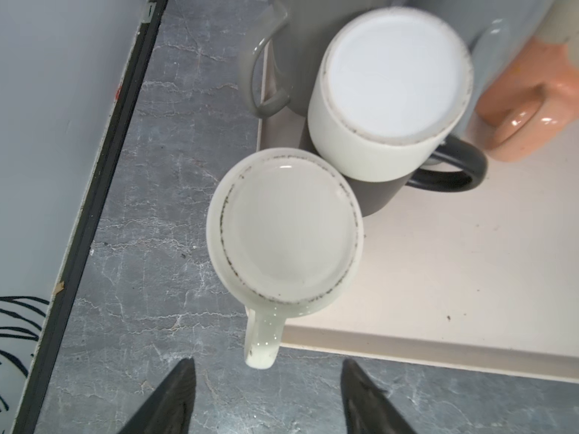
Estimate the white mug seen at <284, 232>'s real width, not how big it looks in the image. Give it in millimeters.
Approximately 77 millimeters.
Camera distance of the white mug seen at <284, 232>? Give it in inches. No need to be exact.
It's about 5 inches away.
